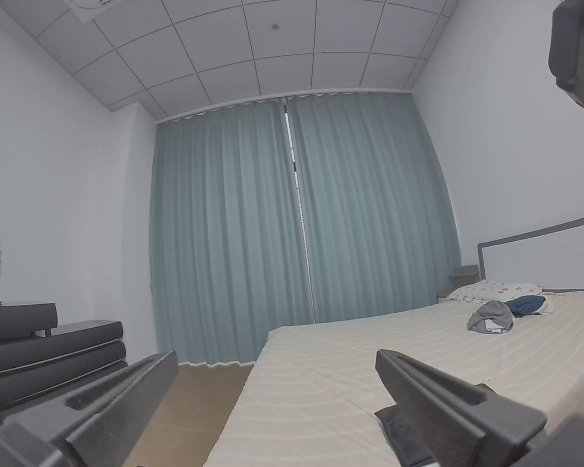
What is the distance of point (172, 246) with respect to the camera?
2.068m

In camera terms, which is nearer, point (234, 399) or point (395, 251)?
point (234, 399)

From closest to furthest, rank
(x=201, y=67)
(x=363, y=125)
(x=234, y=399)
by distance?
(x=234, y=399) < (x=201, y=67) < (x=363, y=125)

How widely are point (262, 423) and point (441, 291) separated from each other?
2233 mm

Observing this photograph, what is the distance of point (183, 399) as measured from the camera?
45.84 inches

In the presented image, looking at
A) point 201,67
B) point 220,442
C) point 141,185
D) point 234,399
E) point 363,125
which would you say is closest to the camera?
point 220,442

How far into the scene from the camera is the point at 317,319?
1.901 meters

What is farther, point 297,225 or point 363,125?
point 363,125

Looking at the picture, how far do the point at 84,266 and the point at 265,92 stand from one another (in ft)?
8.907

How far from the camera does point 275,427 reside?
0.424 metres

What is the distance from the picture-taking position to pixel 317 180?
217.8 centimetres

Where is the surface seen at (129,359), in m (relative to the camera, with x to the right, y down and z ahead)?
(-1.436, 1.110, 1.421)

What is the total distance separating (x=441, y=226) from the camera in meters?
2.094

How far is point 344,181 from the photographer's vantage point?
7.136 feet

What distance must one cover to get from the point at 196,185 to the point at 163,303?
4.327ft

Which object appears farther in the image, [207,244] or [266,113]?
[266,113]

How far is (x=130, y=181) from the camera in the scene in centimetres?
184.7

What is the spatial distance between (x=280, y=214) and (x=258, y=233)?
0.943 ft

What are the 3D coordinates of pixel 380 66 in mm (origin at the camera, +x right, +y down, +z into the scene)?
(1029, -1889, 2044)

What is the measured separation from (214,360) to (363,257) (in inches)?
69.86

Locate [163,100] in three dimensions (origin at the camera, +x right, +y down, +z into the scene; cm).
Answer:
(-147.1, -160.4, 207.8)

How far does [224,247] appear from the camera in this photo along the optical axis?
205.5 cm

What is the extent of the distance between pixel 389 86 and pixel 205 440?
3714 millimetres
